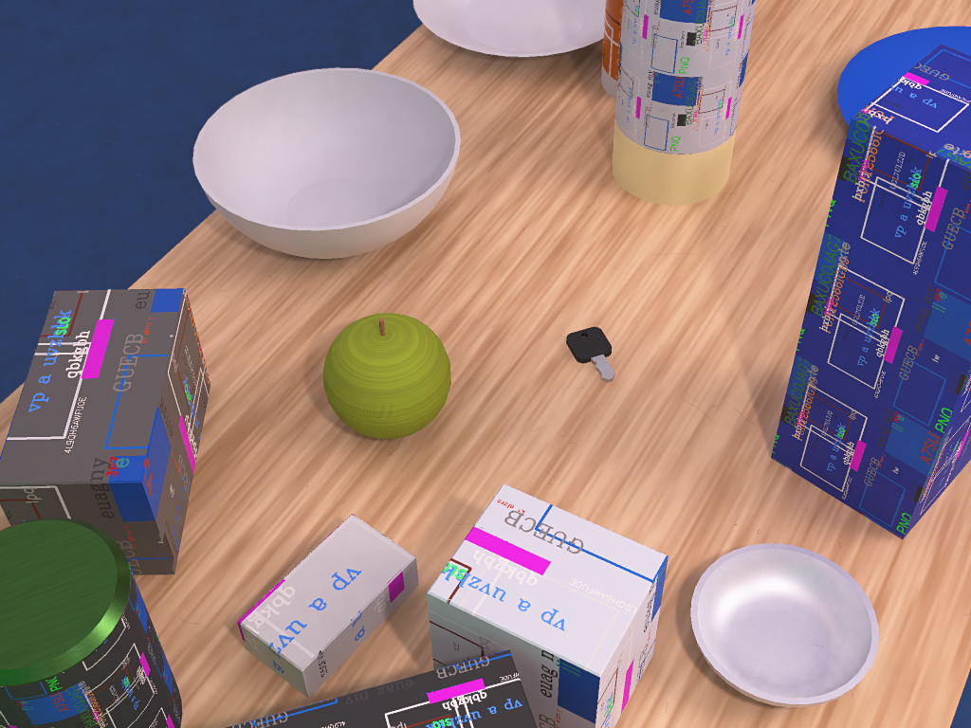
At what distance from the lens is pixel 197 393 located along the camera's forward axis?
2.155ft

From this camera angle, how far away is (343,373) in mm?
623

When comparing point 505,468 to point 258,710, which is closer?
point 258,710

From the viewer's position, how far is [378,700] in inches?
18.57

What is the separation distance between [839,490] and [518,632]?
217 millimetres

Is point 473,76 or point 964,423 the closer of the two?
point 964,423

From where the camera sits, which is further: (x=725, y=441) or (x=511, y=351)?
(x=511, y=351)

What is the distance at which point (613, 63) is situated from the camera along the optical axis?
84.9 centimetres

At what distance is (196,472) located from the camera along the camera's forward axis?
25.45 inches

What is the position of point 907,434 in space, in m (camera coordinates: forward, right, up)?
(0.566, 0.192, -0.032)

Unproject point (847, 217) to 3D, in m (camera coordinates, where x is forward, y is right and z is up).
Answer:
(0.520, 0.151, 0.061)

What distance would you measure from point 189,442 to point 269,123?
25.4cm

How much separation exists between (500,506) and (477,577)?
0.037 m

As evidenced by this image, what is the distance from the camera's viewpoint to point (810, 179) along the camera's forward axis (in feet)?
2.631

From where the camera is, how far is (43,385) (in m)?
0.590

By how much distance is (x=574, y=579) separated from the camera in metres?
0.502

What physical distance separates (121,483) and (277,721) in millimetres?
143
